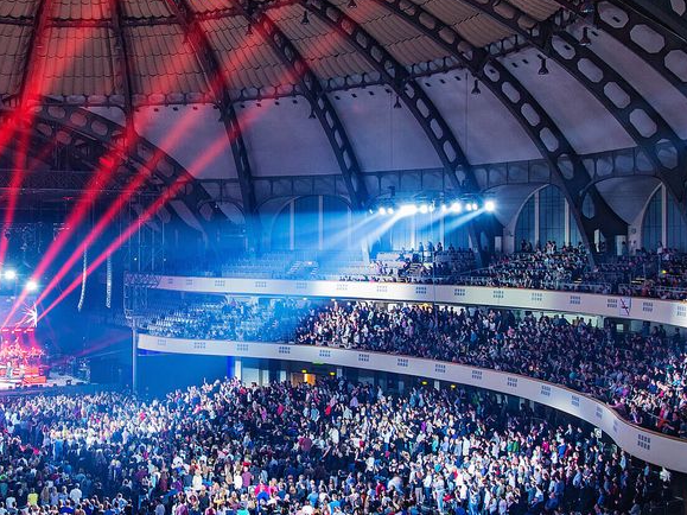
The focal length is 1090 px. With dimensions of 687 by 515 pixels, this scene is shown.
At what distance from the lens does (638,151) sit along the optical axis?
112ft

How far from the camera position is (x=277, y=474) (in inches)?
1180

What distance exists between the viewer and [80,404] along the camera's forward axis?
125 ft

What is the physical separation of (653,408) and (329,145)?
2102 centimetres

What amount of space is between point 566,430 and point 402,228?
14.7 metres

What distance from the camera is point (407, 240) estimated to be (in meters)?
47.0

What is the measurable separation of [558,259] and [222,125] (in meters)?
15.1

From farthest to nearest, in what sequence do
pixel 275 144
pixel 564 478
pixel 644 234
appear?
pixel 275 144 → pixel 644 234 → pixel 564 478

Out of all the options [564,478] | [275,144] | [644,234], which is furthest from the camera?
[275,144]

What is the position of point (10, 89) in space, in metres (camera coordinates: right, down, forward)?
(-13.38, -6.75, 42.55)

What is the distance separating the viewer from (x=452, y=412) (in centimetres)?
3515

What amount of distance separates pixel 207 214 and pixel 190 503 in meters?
27.0

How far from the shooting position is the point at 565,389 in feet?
106

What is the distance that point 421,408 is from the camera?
35705 millimetres

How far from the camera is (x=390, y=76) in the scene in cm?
3726

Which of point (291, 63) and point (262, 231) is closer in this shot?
point (291, 63)

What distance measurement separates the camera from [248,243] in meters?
50.8

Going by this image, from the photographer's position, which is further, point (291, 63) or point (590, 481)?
point (291, 63)

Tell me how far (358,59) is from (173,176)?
14.7m

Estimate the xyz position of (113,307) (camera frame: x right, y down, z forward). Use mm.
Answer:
(-11478, 2528, 53632)

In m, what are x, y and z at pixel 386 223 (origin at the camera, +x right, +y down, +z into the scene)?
(1.80, -1.47, 47.65)

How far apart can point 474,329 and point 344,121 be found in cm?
979

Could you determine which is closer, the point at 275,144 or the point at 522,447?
the point at 522,447
